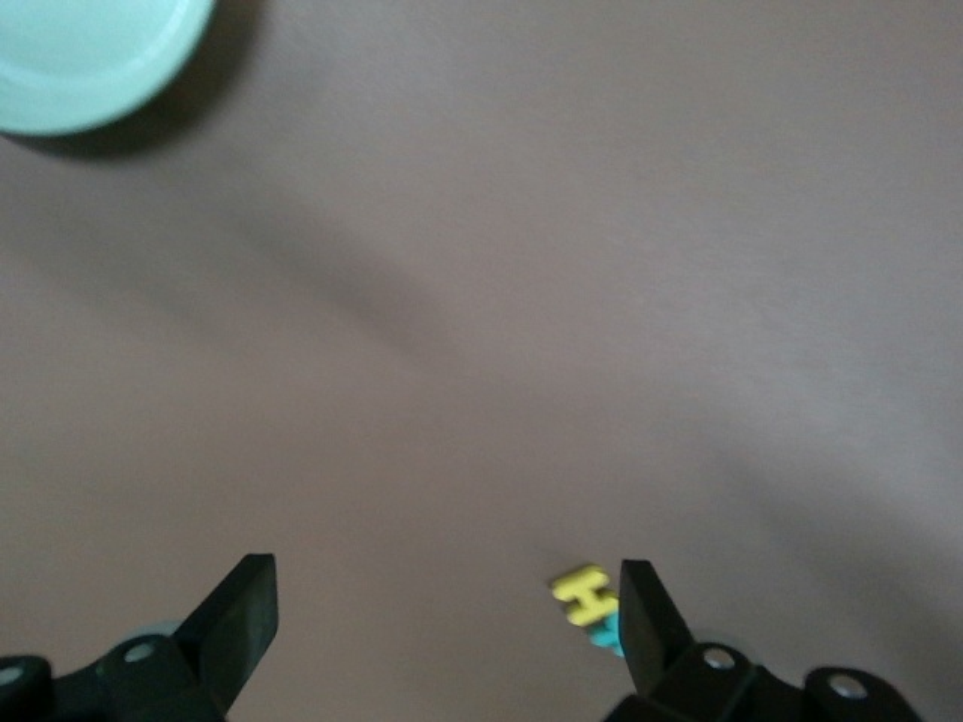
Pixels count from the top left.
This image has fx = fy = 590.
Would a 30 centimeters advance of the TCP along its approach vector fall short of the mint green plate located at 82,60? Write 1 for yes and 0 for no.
0
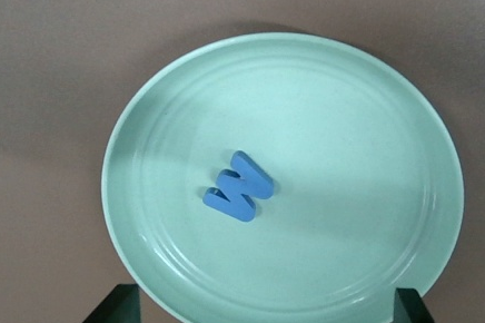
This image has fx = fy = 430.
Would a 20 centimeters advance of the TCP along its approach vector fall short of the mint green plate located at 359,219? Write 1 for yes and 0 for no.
0
